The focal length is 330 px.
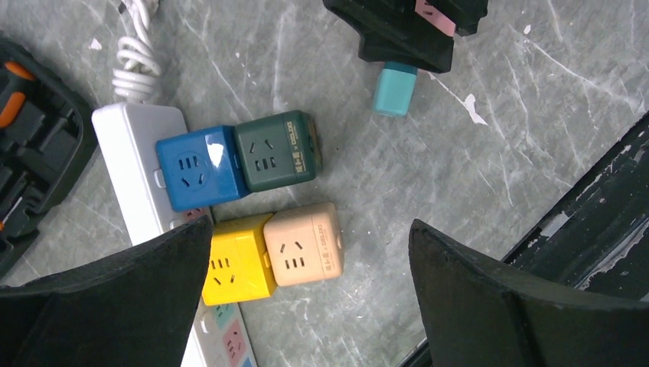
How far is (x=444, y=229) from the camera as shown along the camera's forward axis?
0.323m

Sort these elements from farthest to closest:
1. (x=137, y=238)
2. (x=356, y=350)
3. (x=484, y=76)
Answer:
1. (x=356, y=350)
2. (x=484, y=76)
3. (x=137, y=238)

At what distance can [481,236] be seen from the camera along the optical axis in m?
0.322

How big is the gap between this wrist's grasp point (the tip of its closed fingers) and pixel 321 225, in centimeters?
11.7

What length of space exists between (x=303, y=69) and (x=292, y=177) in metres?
0.111

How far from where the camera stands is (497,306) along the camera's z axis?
7.2 cm

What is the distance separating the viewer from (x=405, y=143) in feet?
1.025

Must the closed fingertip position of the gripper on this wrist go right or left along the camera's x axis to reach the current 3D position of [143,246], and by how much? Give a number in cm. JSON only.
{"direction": "left", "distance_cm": 5.2}

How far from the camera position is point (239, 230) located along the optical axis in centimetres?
26.7

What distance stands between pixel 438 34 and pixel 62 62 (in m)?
0.341

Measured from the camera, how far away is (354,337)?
342 millimetres

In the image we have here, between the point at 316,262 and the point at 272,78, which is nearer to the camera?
the point at 316,262

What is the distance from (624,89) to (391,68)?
0.741 feet

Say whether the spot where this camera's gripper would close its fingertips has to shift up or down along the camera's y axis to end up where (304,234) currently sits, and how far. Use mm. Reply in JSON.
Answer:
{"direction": "down", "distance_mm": 22}

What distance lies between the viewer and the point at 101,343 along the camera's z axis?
0.247ft

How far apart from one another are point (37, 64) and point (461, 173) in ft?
1.319

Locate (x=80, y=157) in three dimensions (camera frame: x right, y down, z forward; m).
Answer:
(-0.225, -0.026, 0.303)

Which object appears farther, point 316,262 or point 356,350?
point 356,350

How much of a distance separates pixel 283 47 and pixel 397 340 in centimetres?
31.2

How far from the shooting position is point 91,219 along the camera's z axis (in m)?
0.334

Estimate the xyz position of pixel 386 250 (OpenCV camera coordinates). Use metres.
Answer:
(0.063, 0.064, 0.328)

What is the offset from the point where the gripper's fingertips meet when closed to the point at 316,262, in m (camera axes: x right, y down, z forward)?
(0.000, 0.045, 0.121)

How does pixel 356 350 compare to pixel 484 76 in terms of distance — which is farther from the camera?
pixel 356 350

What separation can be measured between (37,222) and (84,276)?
1.048 ft

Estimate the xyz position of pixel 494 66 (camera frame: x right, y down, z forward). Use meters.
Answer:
(0.156, -0.109, 0.300)

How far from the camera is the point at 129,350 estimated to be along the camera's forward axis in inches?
3.39

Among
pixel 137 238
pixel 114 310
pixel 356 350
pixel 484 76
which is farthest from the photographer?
pixel 356 350
